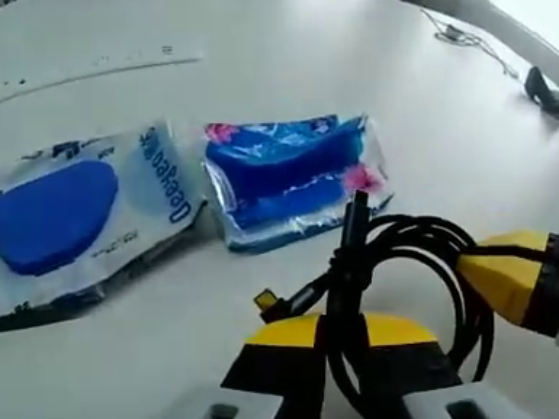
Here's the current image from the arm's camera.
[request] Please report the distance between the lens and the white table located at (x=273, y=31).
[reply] Its depth is about 16.3 in.
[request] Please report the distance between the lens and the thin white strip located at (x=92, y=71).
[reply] Its depth is about 10.8 in.
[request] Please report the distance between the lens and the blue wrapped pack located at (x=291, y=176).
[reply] Its depth is about 8.4 in.
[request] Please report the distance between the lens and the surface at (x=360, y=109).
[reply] Its depth is about 12.3 in.
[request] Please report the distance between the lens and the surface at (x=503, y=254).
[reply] Its depth is about 4.7 in.
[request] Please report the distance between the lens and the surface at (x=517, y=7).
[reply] Its depth is about 48.8 in.
